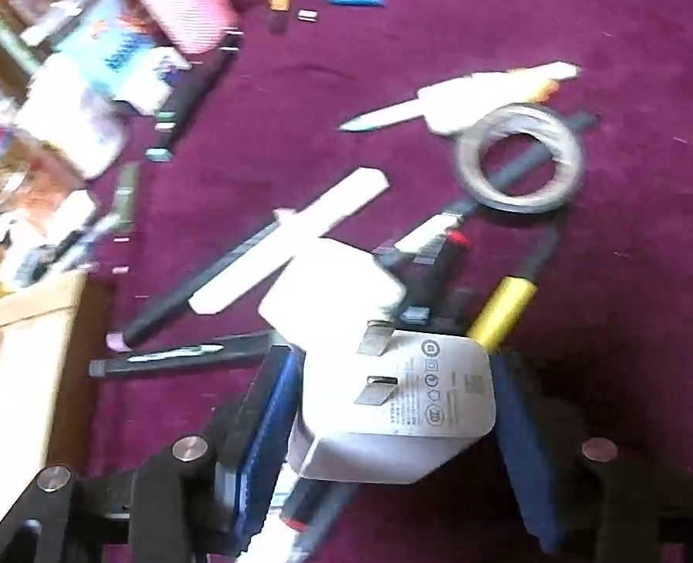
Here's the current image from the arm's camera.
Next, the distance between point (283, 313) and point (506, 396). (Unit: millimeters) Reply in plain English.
Measured in 3D, the distance from point (283, 313) to point (506, 396) is 131 millimeters.
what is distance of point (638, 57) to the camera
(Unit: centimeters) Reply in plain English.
Looking through the camera, point (638, 57) is about 21.8 centimeters away.
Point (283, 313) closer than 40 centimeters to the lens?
Yep
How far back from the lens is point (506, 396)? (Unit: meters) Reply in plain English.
The distance from the camera to point (506, 396) is 0.099 meters.
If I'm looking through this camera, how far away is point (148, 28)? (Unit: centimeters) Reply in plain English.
The distance from the camera to point (148, 28) is 47.6 centimeters.
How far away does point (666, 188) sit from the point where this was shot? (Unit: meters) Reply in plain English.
Looking through the camera, point (666, 188) is about 0.178 meters away.
